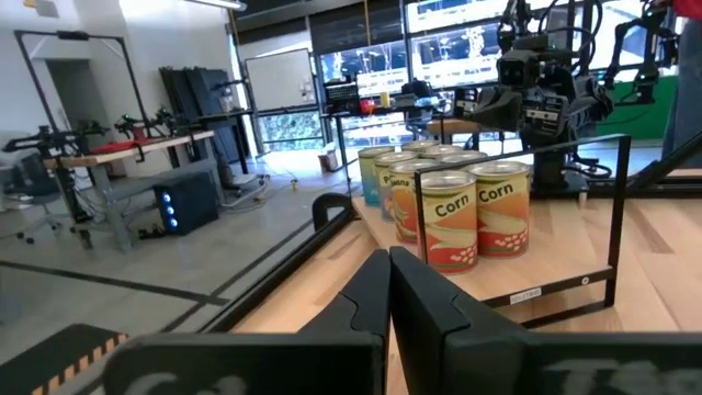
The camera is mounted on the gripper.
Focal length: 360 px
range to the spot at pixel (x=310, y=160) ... 476 cm.
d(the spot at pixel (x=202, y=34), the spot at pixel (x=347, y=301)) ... 525 cm.
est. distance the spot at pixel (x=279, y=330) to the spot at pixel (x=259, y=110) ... 472 cm.
